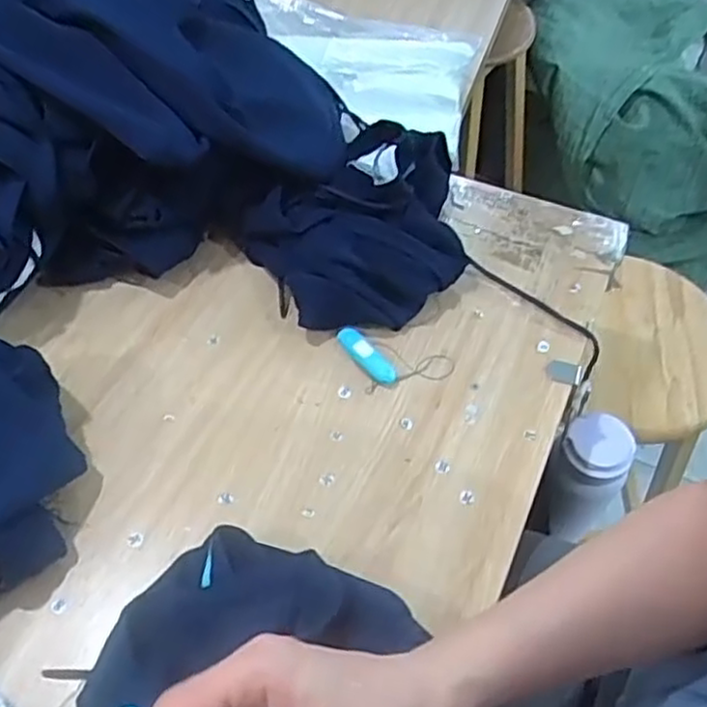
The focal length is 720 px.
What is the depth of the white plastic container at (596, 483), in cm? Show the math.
Opposite edges: (612, 415), (562, 539)
True size parallel to the image plane ~ 13.7 cm
Size in pixels = sqrt((612 - 562)**2 + (539 - 415)**2) = 134 px
Depth = focal length * true size / size in pixels = 720 * 13.7 / 134 = 73.6 cm
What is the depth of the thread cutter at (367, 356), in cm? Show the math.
Opposite edges: (339, 330), (395, 383)
True size parallel to the image plane ~ 6.8 cm
Size in pixels = sqrt((395 - 339)**2 + (383 - 330)**2) = 77 px
Depth = focal length * true size / size in pixels = 720 * 6.8 / 77 = 63.6 cm
